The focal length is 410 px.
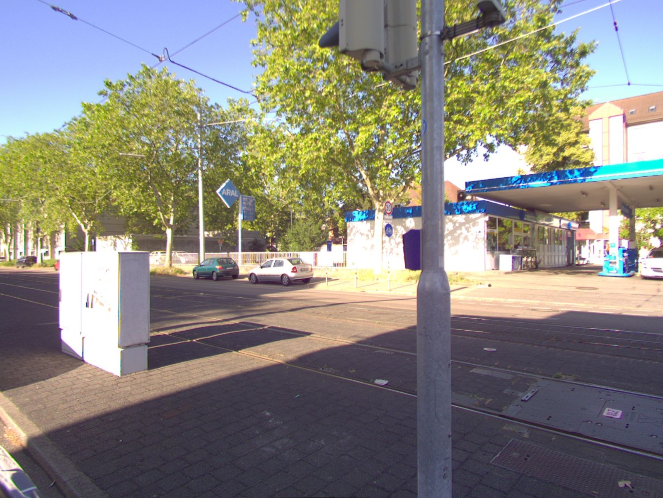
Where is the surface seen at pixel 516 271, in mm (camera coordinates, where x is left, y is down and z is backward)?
(-10476, 1234, -23593)

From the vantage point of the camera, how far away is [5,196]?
53.4 metres

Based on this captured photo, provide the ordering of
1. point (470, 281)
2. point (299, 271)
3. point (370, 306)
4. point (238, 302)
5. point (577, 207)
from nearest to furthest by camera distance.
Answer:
point (370, 306) < point (238, 302) < point (470, 281) < point (299, 271) < point (577, 207)

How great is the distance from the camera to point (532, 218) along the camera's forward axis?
2910cm

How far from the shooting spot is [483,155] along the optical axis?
20808mm

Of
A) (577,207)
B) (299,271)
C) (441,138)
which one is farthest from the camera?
(577,207)

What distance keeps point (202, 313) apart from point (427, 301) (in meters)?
7.20

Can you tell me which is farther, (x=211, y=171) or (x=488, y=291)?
(x=211, y=171)

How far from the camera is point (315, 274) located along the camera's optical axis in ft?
83.5

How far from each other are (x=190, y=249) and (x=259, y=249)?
906cm

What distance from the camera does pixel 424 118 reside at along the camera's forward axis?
6.17 ft

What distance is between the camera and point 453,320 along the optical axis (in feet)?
28.2

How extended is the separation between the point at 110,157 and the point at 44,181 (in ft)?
65.8

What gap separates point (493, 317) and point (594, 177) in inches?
566

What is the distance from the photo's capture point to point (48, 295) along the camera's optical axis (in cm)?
1484

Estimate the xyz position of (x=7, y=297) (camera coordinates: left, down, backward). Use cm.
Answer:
(1134, 166, -1424)

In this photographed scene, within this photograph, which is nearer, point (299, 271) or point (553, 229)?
point (299, 271)

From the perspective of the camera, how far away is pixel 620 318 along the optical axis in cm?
903

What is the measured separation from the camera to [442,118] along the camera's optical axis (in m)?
1.89

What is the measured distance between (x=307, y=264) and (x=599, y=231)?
145 ft

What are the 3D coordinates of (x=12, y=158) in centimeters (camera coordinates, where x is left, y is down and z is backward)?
(3691, -1013, -4698)

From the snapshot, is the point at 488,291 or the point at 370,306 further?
the point at 488,291

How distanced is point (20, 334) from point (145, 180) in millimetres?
30803
